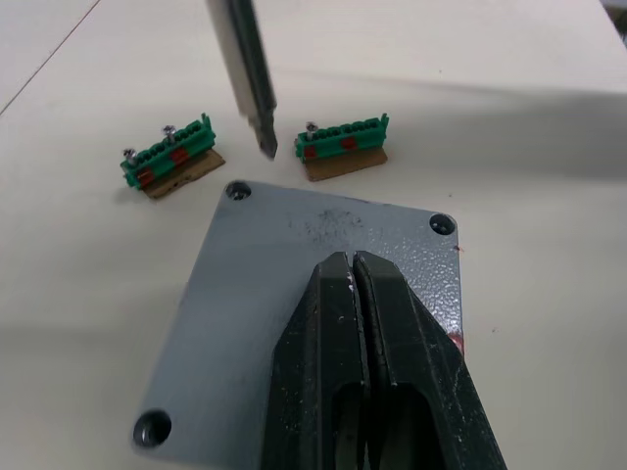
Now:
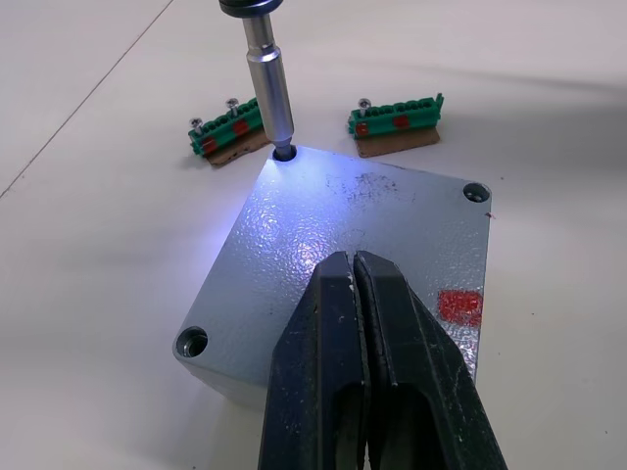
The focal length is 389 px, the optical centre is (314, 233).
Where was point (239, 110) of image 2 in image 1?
[176, 136]
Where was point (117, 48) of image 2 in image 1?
[26, 67]
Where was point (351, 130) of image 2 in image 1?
[298, 153]
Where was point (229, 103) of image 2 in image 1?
[165, 130]
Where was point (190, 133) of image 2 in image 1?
[123, 165]
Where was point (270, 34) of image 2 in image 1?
moved
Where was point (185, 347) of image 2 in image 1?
[144, 434]
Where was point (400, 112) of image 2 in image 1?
[347, 133]
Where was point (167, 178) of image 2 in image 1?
[99, 216]
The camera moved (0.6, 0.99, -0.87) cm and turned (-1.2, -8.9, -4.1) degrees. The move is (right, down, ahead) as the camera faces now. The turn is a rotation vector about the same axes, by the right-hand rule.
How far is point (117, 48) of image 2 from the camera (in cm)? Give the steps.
Match in image 1: (26, 67)
Lens distortion: small
With the camera's turn undone = (26, 67) rotated by (1.2, 8.9, 4.1) degrees = (120, 56)
Parallax in y = 56 - 48 = 8 px, too small to triangulate
Depth by eye ≈ 25.0 cm
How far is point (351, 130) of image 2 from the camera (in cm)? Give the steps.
Match in image 1: (298, 153)
Lens distortion: small
With the camera's turn undone = (298, 153) rotated by (1.2, 8.9, 4.1) degrees = (365, 145)
Parallax in y = 145 - 130 = 15 px
Pixels from centre = 145 - 233 = -88 px
Depth = (focal length * move down - pixels from centre * move ahead) / parallax = (389 * 0.99 - (-88) * (-0.87)) / 15 = (385.11 - 76.56) / 15 = 308.55 / 15 = 20.6 cm
